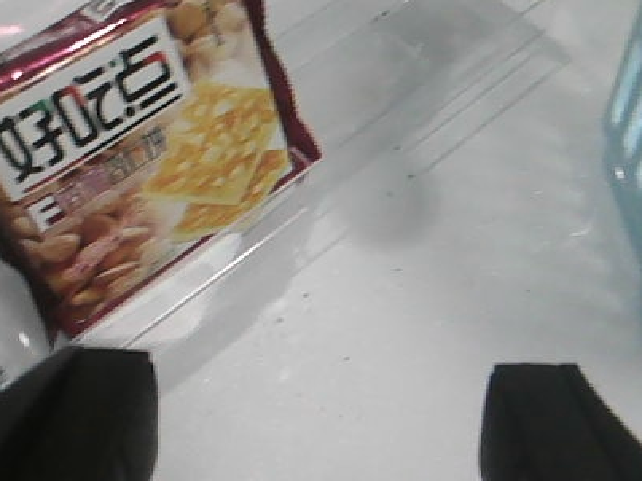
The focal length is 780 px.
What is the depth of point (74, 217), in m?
0.305
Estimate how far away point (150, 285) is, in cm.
34.6
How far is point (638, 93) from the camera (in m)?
0.348
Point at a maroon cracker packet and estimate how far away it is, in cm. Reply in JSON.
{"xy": [137, 129], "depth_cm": 30.5}
